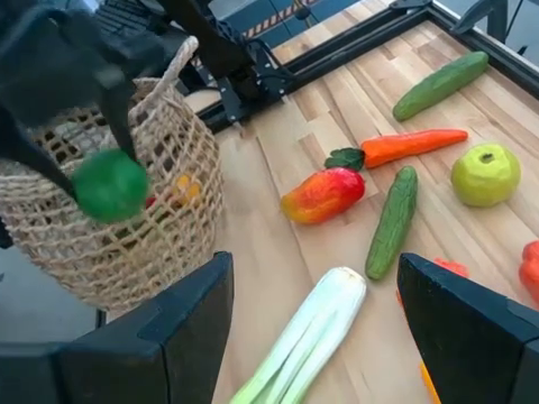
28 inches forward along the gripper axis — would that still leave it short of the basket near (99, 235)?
No

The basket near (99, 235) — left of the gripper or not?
Yes

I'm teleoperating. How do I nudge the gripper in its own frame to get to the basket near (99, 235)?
9.4 inches left, then 5.2 inches down, then 11.9 inches forward

